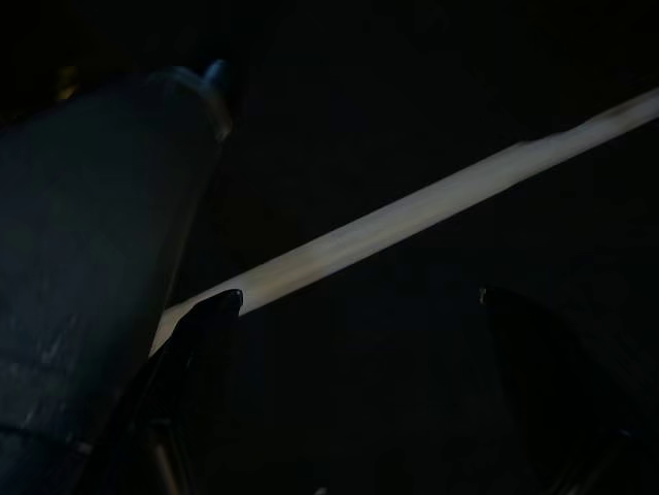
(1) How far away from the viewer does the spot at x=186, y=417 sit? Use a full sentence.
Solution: Seen from the camera, the spot at x=186, y=417 lies at a depth of 2.7in.
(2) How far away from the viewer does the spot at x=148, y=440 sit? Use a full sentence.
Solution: Seen from the camera, the spot at x=148, y=440 lies at a depth of 2.6in.
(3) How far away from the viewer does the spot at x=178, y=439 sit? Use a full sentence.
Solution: Seen from the camera, the spot at x=178, y=439 lies at a depth of 2.6in.
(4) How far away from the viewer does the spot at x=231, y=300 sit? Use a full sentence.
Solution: Seen from the camera, the spot at x=231, y=300 lies at a depth of 4.1in.
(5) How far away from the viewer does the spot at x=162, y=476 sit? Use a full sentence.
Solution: Seen from the camera, the spot at x=162, y=476 lies at a depth of 2.6in.
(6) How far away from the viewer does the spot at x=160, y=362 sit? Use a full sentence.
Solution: Seen from the camera, the spot at x=160, y=362 lies at a depth of 3.0in.
